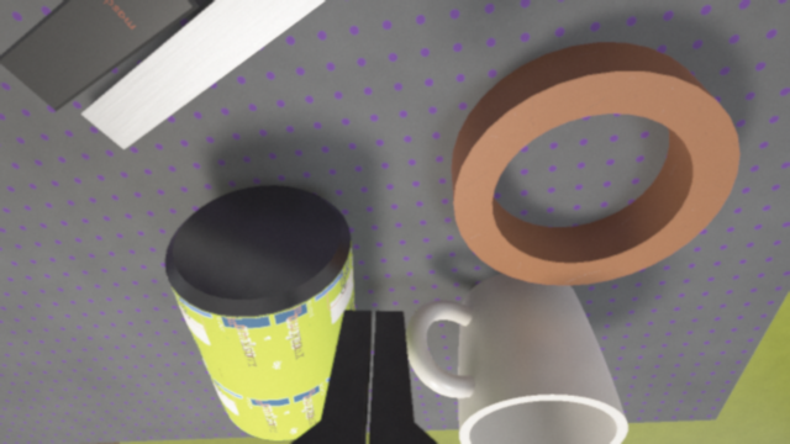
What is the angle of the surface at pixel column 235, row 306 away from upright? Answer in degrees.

44°.

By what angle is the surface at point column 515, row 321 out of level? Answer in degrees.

86°.

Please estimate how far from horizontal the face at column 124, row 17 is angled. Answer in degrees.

0°.

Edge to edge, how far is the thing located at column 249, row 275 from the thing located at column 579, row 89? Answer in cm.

4.4 centimetres.

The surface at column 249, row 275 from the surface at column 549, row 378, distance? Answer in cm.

13.1 centimetres.

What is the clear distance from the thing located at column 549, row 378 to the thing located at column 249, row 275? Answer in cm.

2.5 centimetres.

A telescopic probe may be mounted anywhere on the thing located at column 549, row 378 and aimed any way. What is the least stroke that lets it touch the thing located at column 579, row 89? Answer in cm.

1.4 centimetres.

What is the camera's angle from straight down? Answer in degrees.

42°.

